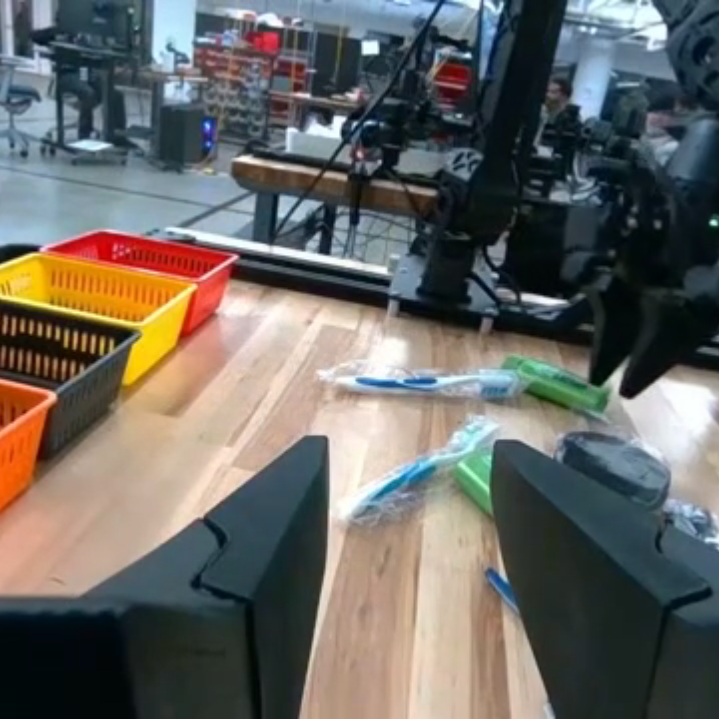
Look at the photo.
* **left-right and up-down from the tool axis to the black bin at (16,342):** 25.8cm left, 8.9cm down
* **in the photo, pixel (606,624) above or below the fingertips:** below
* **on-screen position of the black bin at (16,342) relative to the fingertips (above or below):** above
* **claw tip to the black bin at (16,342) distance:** 44.3cm
